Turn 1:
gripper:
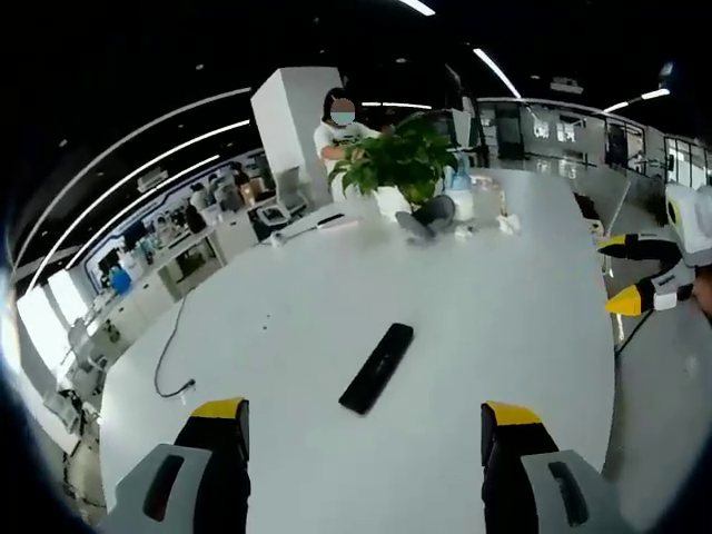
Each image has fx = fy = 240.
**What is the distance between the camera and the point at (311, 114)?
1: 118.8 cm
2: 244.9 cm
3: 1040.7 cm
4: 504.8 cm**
2

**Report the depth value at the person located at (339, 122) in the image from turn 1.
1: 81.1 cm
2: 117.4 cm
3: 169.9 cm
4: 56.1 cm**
2

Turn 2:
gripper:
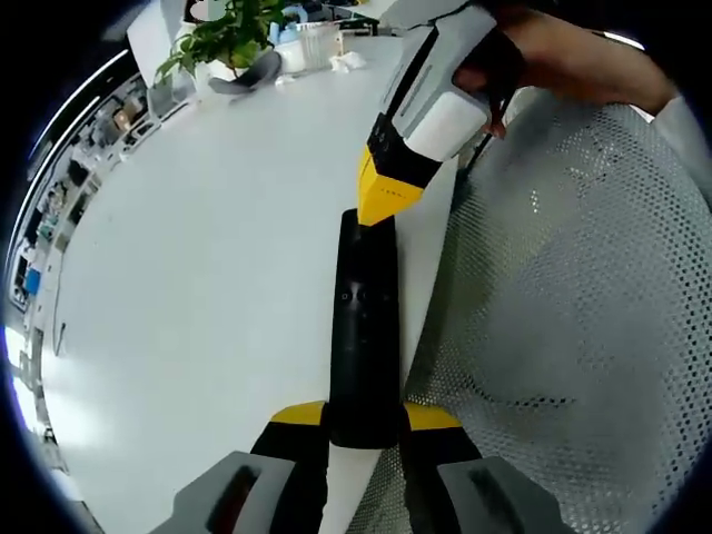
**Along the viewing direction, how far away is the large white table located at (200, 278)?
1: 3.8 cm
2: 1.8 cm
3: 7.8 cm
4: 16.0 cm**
4

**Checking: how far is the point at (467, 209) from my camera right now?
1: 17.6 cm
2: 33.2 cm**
1

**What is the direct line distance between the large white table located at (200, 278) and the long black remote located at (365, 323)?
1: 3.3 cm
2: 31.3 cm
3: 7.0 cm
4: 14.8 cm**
4

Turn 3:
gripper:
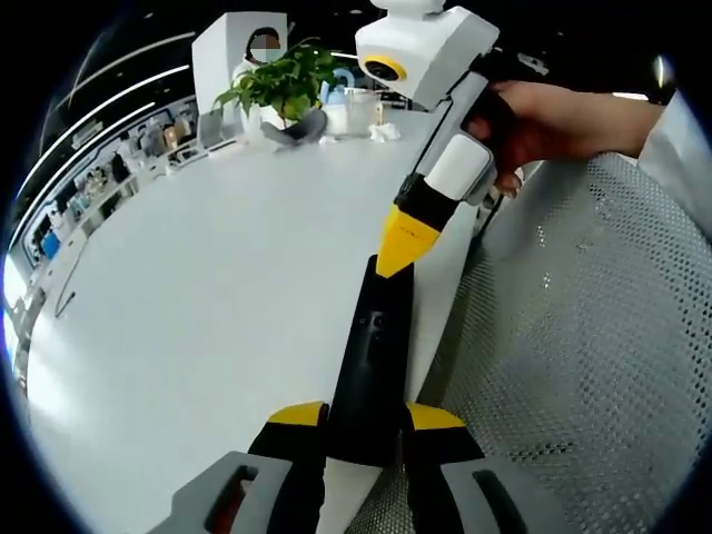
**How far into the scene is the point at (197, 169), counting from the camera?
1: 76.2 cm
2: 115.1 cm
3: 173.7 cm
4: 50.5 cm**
4

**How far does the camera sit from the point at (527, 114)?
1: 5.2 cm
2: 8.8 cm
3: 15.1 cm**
2

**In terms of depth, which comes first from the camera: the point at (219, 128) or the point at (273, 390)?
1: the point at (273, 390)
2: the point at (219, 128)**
1

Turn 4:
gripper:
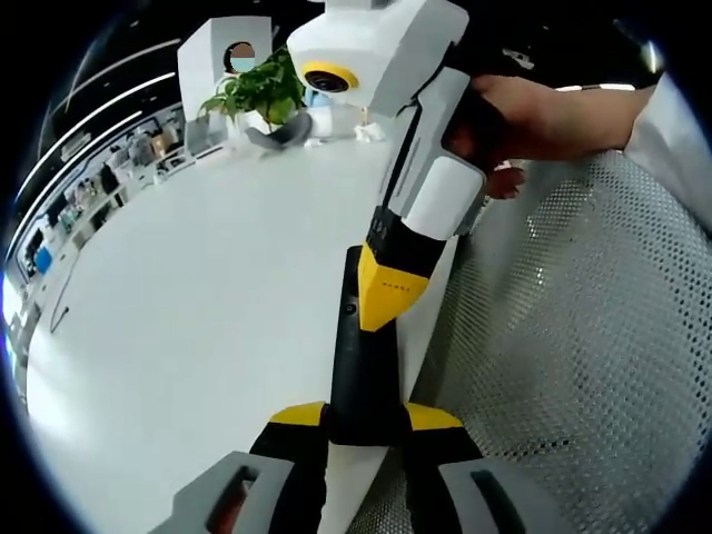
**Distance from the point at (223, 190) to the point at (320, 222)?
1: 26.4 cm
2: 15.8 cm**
1

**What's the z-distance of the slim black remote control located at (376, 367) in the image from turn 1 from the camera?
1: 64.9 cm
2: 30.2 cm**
2

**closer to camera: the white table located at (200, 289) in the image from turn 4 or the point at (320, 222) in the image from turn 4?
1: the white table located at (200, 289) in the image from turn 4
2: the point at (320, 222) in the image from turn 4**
1

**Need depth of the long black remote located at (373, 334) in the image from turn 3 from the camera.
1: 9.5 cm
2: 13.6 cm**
2

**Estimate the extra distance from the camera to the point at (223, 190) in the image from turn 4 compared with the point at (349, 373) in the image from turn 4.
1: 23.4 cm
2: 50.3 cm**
1

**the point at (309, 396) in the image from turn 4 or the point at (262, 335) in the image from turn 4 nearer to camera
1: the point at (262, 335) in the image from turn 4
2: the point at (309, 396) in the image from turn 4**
2

